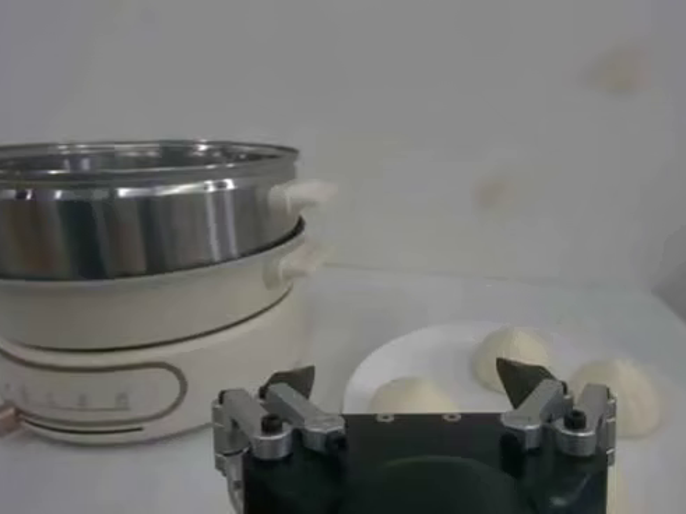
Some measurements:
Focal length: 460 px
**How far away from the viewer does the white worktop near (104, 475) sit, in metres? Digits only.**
0.364

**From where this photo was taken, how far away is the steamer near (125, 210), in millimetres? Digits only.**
328

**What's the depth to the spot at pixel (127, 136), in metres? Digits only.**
0.828

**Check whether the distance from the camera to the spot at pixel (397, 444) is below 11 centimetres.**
no

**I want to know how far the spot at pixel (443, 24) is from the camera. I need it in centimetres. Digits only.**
65.2

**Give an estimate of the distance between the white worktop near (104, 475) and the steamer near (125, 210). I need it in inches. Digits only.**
8.1

